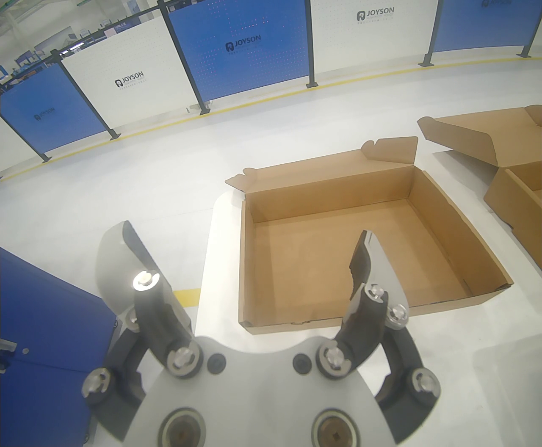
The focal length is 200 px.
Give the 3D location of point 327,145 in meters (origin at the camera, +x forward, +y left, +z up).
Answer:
(1.763, -0.570, 0.681)

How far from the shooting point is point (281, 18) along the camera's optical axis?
2116 mm

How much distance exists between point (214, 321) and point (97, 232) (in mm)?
1888

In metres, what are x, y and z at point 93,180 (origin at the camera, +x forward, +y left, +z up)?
(2.279, 1.976, 0.497)

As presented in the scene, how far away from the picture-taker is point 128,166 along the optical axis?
230.8cm

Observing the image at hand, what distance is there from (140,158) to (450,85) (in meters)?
3.62

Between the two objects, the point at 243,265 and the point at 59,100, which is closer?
the point at 243,265

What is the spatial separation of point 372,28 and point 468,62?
1458mm

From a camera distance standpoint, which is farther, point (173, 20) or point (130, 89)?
point (130, 89)

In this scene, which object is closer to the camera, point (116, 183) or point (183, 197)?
point (183, 197)

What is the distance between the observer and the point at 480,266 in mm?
238

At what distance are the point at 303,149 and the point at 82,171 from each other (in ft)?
9.17

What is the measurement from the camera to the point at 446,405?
0.644 ft

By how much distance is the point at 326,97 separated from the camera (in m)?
2.40

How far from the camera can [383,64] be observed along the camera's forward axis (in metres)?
2.56

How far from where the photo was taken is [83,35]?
2189 mm

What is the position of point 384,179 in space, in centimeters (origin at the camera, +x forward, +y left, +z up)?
(36.1, -22.0, 7.9)

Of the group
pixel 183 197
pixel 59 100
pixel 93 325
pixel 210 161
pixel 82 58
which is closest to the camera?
pixel 93 325

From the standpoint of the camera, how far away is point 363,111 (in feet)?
6.57

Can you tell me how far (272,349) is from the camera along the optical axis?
274 mm

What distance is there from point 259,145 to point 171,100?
5.709 feet

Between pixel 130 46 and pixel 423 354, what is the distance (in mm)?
3479

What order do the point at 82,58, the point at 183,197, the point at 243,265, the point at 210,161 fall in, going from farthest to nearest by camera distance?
the point at 82,58 → the point at 210,161 → the point at 183,197 → the point at 243,265
